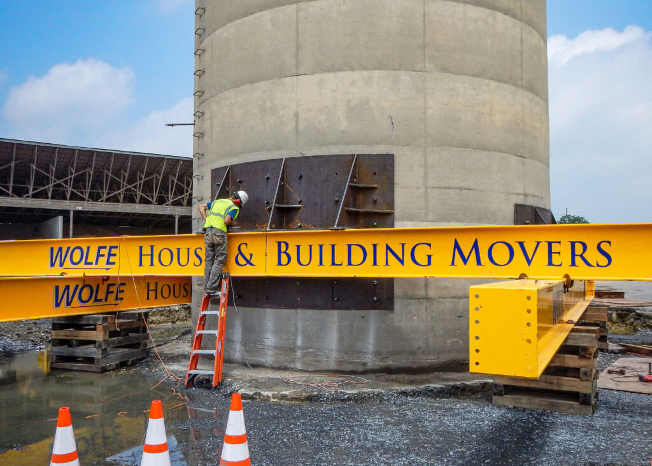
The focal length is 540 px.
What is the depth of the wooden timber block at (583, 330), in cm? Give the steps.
Opposite edges: (571, 330), (599, 335)
Physical span ≈ 35.9 cm
Apparent span = √((599 − 571)² + (335 − 330)²) = 28 px
Distance = focal length × physical span / apparent span = 540 × 35.9 / 28 = 692.4 cm
